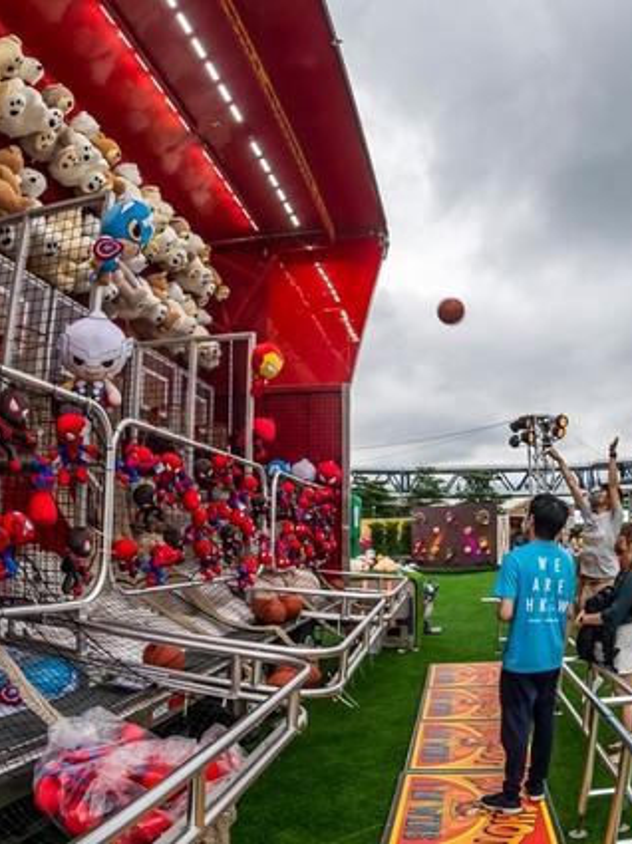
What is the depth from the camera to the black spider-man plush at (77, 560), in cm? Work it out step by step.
Opposite edges: (82, 525), (71, 595)
Real size across the view ≈ 25.0 cm
Size in pixels = √((82 - 71)² + (595 - 525)²) = 71 px
Focal length ≈ 800 px
Distance from the camera = focal length × real size / size in pixels = 800 × 25.0 / 71 = 281.7 cm
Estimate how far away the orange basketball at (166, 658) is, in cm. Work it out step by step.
Opposite edges: (142, 653), (186, 659)
Real size across the view ≈ 19.3 cm
Size in pixels = √((186 - 142)² + (659 - 653)²) = 44 px
Distance from the camera = focal length × real size / size in pixels = 800 × 19.3 / 44 = 350.9 cm
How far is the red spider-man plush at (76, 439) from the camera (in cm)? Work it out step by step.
Opposite edges: (69, 404), (81, 484)
Real size across the view ≈ 27.8 cm
Size in pixels = √((81 - 69)² + (484 - 404)²) = 81 px
Distance from the camera = focal length × real size / size in pixels = 800 × 27.8 / 81 = 274.6 cm
